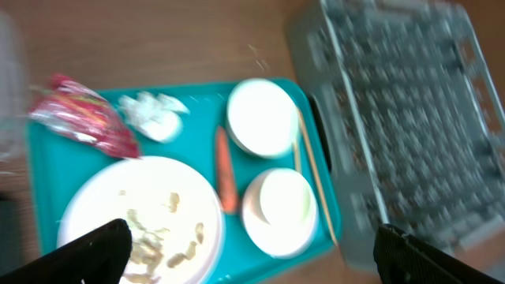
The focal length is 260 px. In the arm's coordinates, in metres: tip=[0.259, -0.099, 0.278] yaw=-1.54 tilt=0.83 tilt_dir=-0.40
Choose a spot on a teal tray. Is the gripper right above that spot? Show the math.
Teal tray: at (65, 162)
Where the gripper would land: (164, 219)
Offset right in the image ≈ -0.122 m
Offset up in the image ≈ 0.066 m
Image right, in the arm's axes = (cos(yaw), sin(yaw)) = (cos(-1.54), sin(-1.54)) = (0.031, -1.000)
Image up, in the arm's axes = (-sin(yaw), cos(yaw)) = (1.000, 0.031)
Move = offset right * image right + offset up * image up = -0.122 * (0.031, -1.000) + 0.066 * (1.000, 0.031) = (0.062, 0.124) m
New position = tip + move = (0.259, -0.099) + (0.062, 0.124) = (0.321, 0.025) m
Distance to move = sqrt(0.062^2 + 0.124^2) = 0.139 m
Lined up (within 0.02 m)? 0.139 >= 0.02, so no
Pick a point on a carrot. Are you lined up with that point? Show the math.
Carrot: at (226, 186)
Where the gripper would land: (164, 219)
Offset right in the image ≈ 0.077 m
Offset up in the image ≈ 0.046 m
Image right, in the arm's axes = (cos(yaw), sin(yaw)) = (cos(-1.54), sin(-1.54)) = (0.031, -1.000)
Image up, in the arm's axes = (-sin(yaw), cos(yaw)) = (1.000, 0.031)
Move = offset right * image right + offset up * image up = 0.077 * (0.031, -1.000) + 0.046 * (1.000, 0.031) = (0.048, -0.076) m
New position = tip + move = (0.259, -0.099) + (0.048, -0.076) = (0.307, -0.175) m
Distance to move = sqrt(0.048^2 + (-0.076)^2) = 0.090 m
Lined up (within 0.02 m)? 0.090 >= 0.02, so no
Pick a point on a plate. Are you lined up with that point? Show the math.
Plate: at (136, 184)
Where the gripper would land: (164, 219)
Offset right in the image ≈ -0.040 m
Offset up in the image ≈ 0.043 m
Image right, in the arm's axes = (cos(yaw), sin(yaw)) = (cos(-1.54), sin(-1.54)) = (0.031, -1.000)
Image up, in the arm's axes = (-sin(yaw), cos(yaw)) = (1.000, 0.031)
Move = offset right * image right + offset up * image up = -0.040 * (0.031, -1.000) + 0.043 * (1.000, 0.031) = (0.042, 0.041) m
New position = tip + move = (0.259, -0.099) + (0.042, 0.041) = (0.301, -0.058) m
Distance to move = sqrt(0.042^2 + 0.041^2) = 0.059 m
Lined up (within 0.02 m)? 0.059 >= 0.02, so no
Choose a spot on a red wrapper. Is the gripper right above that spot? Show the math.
Red wrapper: at (74, 111)
Where the gripper would land: (164, 219)
Offset right in the image ≈ -0.119 m
Offset up in the image ≈ 0.124 m
Image right, in the arm's axes = (cos(yaw), sin(yaw)) = (cos(-1.54), sin(-1.54)) = (0.031, -1.000)
Image up, in the arm's axes = (-sin(yaw), cos(yaw)) = (1.000, 0.031)
Move = offset right * image right + offset up * image up = -0.119 * (0.031, -1.000) + 0.124 * (1.000, 0.031) = (0.120, 0.123) m
New position = tip + move = (0.259, -0.099) + (0.120, 0.123) = (0.379, 0.024) m
Distance to move = sqrt(0.120^2 + 0.123^2) = 0.172 m
Lined up (within 0.02 m)? 0.172 >= 0.02, so no
